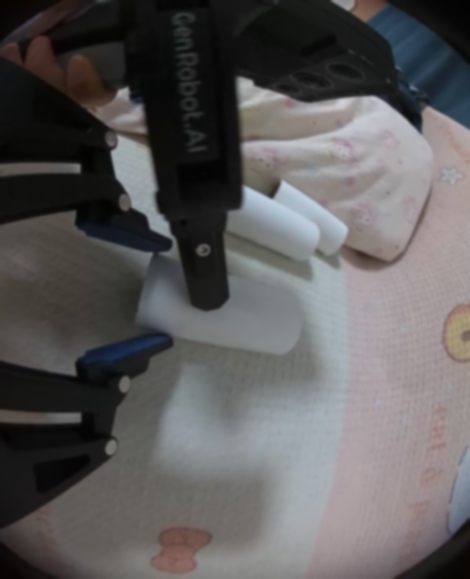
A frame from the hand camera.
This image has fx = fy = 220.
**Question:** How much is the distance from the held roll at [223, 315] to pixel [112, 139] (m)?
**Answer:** 0.096

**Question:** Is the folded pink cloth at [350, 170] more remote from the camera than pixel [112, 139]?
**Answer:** yes

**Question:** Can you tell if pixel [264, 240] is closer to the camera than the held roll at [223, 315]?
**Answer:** no

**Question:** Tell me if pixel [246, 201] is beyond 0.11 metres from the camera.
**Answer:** yes

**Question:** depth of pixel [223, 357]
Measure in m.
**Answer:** 0.138

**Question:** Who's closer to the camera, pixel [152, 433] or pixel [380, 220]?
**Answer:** pixel [152, 433]

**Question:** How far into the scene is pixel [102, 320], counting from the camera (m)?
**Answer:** 0.116

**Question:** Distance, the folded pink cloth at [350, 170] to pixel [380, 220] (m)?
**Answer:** 0.069

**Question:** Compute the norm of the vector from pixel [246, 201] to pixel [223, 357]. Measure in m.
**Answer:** 0.114

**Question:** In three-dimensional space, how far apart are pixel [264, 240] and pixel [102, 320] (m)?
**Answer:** 0.135

